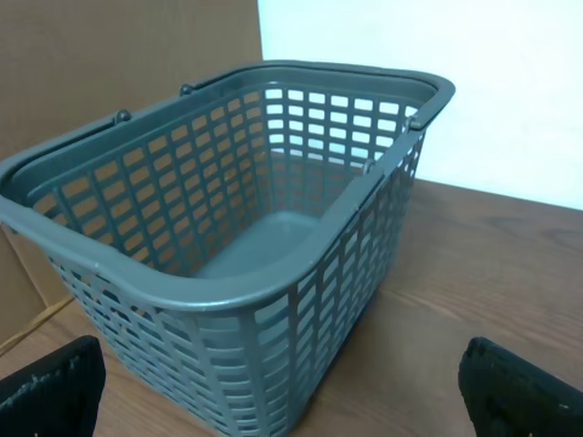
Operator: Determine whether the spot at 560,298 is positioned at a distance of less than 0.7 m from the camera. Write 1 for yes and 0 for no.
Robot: 1
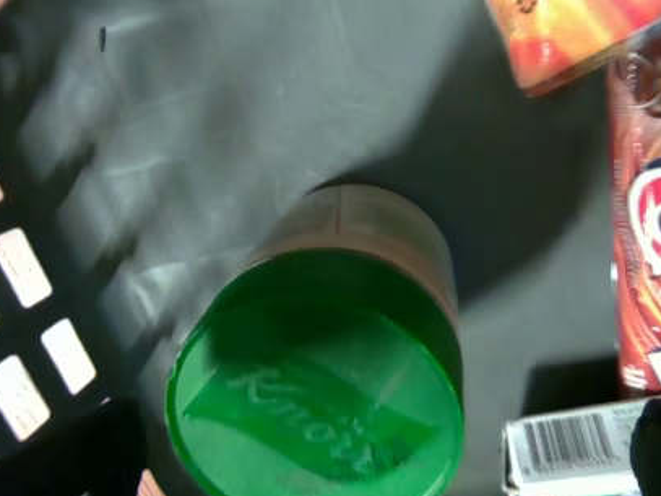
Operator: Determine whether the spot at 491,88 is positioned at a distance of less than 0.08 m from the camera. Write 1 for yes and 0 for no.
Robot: 0
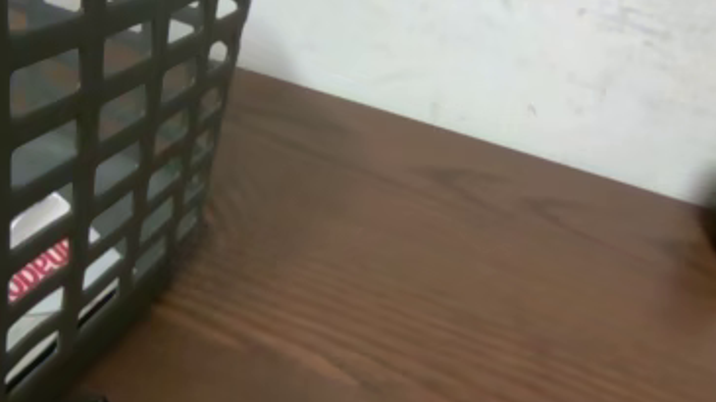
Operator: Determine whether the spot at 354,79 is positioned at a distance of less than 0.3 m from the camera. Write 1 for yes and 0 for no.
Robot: 0
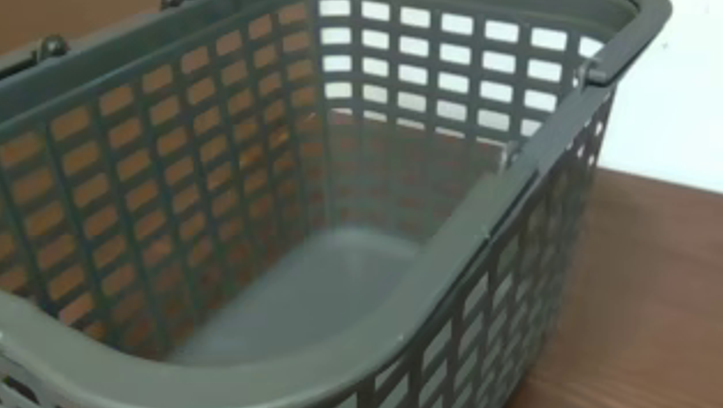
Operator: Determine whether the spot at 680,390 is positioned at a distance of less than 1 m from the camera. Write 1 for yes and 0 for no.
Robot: 1
